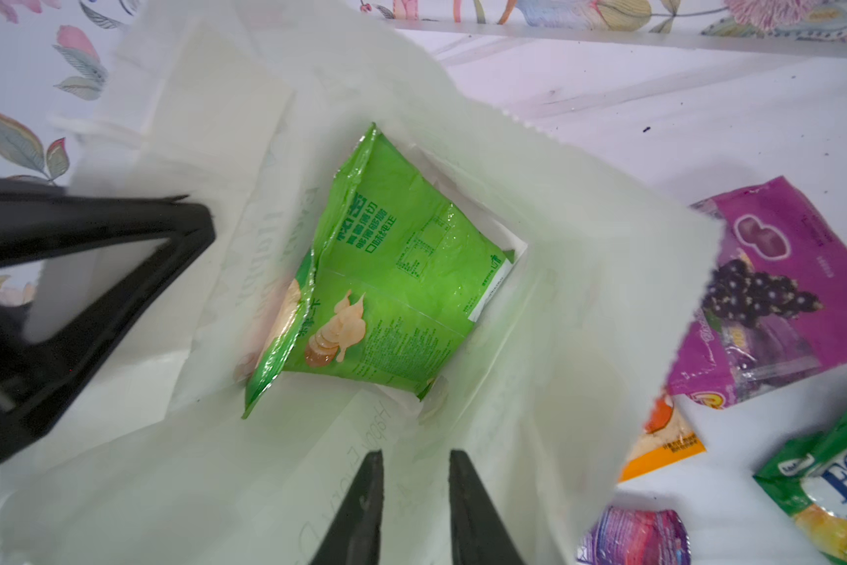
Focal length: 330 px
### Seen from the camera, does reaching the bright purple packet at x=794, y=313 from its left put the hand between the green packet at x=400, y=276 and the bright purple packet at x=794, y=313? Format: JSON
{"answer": "yes"}

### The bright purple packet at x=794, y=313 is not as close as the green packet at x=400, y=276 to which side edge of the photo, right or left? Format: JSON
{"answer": "left"}

